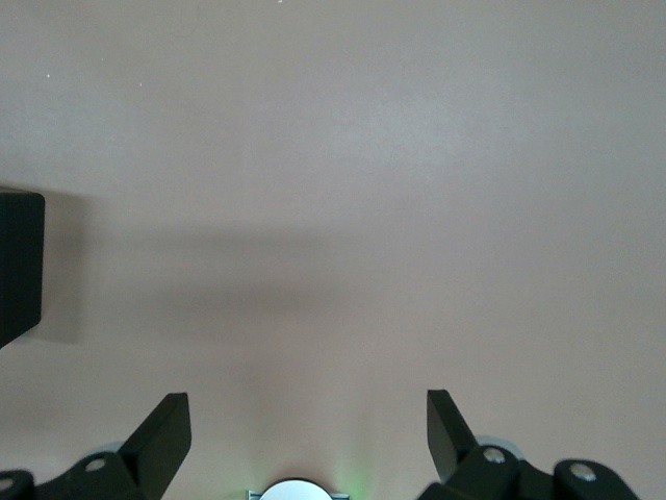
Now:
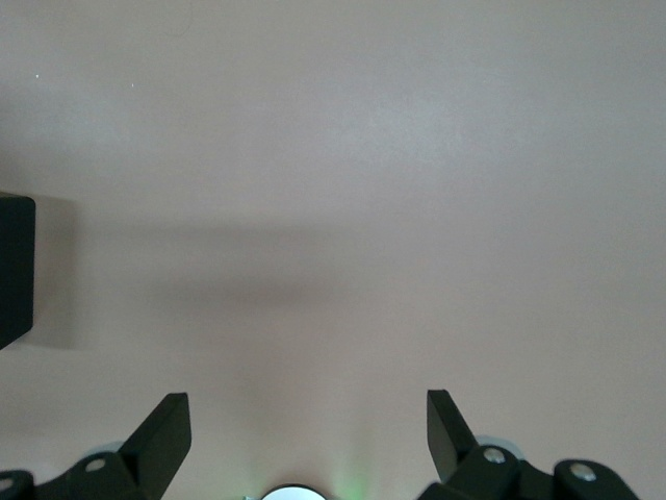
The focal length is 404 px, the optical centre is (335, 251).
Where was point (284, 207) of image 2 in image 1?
[287, 204]
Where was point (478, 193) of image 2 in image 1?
[477, 190]
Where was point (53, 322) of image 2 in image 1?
[60, 316]
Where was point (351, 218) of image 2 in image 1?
[352, 214]
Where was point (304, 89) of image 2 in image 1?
[307, 88]
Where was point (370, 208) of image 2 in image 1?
[372, 205]
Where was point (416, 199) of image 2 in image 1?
[416, 196]
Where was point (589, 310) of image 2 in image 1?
[587, 306]
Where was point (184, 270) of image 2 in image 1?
[189, 265]
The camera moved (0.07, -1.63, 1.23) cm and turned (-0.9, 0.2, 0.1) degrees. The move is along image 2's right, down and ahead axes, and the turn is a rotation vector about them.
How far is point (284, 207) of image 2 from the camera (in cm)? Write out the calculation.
In image 1: (287, 204)
Lens distortion: small
With the camera's turn undone = (287, 204) rotated by (0.9, -0.2, -0.1) degrees = (285, 198)
Disparity in y = 198 - 207 = -9 px, too small to triangulate
Depth ≈ 61.3 cm
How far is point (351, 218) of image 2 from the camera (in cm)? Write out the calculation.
In image 1: (352, 214)
Lens distortion: small
With the camera's turn undone = (352, 214) rotated by (0.9, -0.2, -0.1) degrees = (351, 208)
Disparity in y = 208 - 218 = -10 px
Pixels from centre = 208 - 251 = -43 px
Depth = (focal length · move down - pixels from centre · move ahead) / disparity = (404 · (-1.63) - (-43) · 1.23) / (-10) = (-658.52 - (-52.89)) / (-10) = -605.63 / (-10) = 60.6 cm
